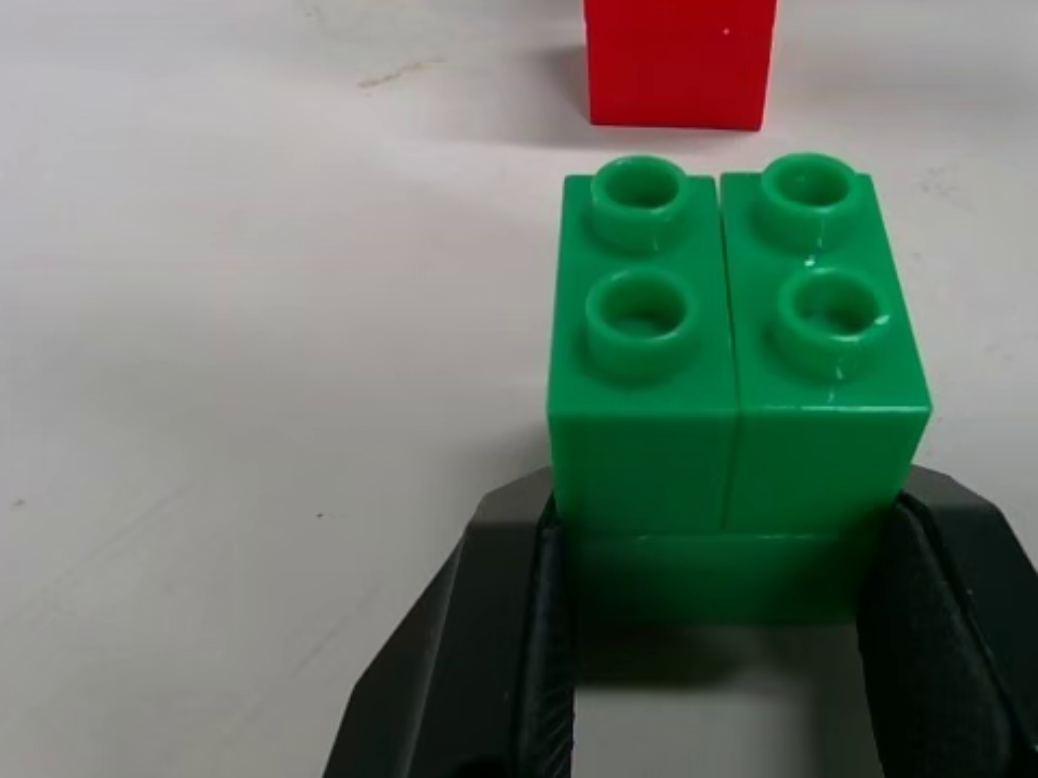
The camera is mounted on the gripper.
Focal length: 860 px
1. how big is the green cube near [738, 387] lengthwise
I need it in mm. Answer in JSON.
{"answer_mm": 48}
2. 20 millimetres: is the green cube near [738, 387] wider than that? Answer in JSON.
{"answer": true}
